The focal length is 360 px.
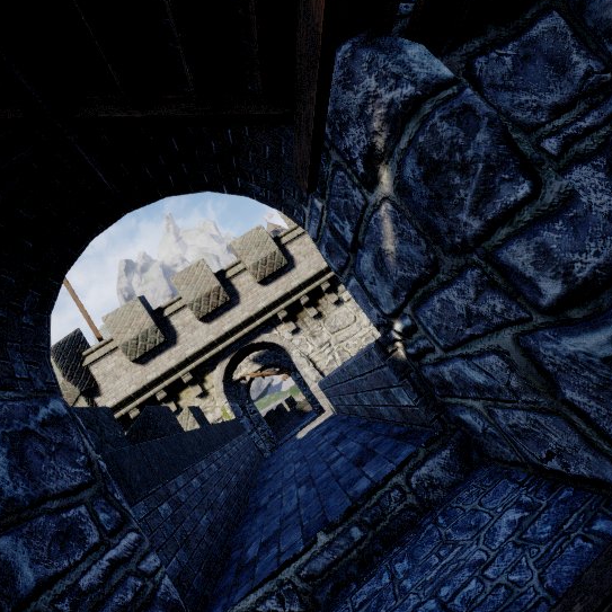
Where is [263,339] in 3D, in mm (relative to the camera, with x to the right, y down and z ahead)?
(-1557, 1255, 13476)

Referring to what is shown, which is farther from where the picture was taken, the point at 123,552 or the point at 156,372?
the point at 156,372

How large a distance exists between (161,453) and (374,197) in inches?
165

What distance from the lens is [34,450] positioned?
2.60 m

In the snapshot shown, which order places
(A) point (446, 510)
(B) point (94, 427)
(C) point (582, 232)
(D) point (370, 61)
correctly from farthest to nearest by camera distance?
(B) point (94, 427) > (A) point (446, 510) > (D) point (370, 61) > (C) point (582, 232)

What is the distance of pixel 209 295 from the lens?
1293cm

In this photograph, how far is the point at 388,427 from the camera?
477 centimetres

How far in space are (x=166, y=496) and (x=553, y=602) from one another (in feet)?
12.1

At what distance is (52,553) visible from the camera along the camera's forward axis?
7.17ft

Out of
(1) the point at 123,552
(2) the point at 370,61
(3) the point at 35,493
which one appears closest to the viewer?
(2) the point at 370,61

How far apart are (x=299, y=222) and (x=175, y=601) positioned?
3548 millimetres

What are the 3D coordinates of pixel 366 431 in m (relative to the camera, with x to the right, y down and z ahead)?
(0.95, 1.92, 5.51)

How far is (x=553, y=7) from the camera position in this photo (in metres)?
2.10

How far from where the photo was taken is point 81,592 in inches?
86.5

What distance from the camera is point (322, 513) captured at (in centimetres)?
354

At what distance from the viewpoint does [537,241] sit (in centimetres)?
153

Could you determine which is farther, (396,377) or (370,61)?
(396,377)

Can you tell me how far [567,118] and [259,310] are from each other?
11.8 metres

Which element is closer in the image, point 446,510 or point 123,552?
point 123,552

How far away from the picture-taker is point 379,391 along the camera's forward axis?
14.4 feet

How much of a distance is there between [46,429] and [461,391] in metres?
3.25

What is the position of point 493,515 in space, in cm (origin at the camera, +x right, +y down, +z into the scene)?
(136, 151, 254)

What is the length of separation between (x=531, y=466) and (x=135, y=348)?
12294mm
